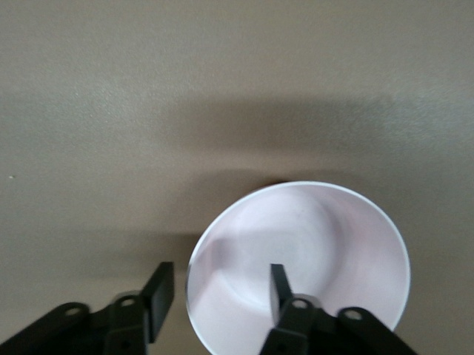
the pink bowl @ x=318, y=237 depth value (inches): 7.5
gripper line to the pink bowl @ x=318, y=237, vertical (wrist cam) (inches; count up as positive): +0.9
the pink bowl @ x=318, y=237 left-right offset (inches; use signs: + is right): +2.5
